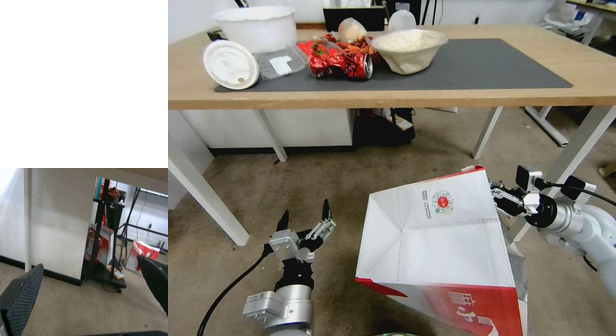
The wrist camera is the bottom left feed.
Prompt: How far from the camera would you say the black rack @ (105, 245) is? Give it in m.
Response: 1.045

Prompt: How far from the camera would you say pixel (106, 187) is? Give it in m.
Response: 0.894

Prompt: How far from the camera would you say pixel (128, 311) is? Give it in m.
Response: 0.881

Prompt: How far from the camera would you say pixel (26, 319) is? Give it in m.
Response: 0.082

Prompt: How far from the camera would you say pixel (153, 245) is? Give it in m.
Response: 2.890

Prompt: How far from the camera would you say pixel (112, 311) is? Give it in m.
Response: 0.836

